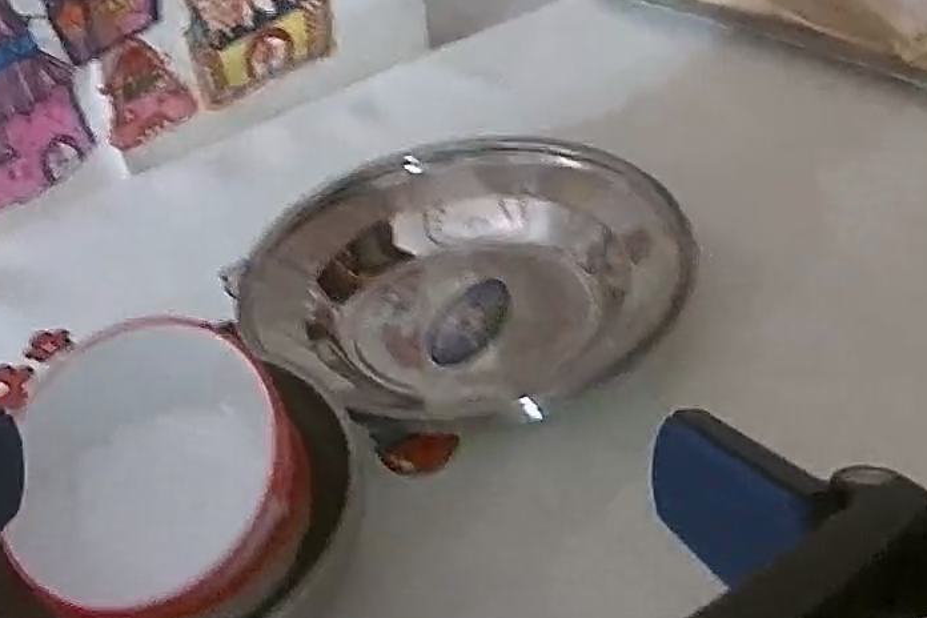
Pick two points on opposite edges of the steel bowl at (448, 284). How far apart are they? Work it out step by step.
Physical size ≈ 16.9 cm
Edge pixels: (236, 295), (694, 269)
Apparent size = √((694 − 236)² + (295 − 269)²) = 459 px
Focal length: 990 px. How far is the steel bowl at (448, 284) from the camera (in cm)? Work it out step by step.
Depth = focal length × physical size ÷ apparent size = 990 × 16.9 ÷ 459 = 36.5 cm
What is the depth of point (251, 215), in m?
0.485
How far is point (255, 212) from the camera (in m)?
0.488
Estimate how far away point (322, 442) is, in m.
0.271
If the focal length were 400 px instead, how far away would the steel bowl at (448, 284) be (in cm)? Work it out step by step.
Depth = focal length × physical size ÷ apparent size = 400 × 16.9 ÷ 459 = 14.7 cm
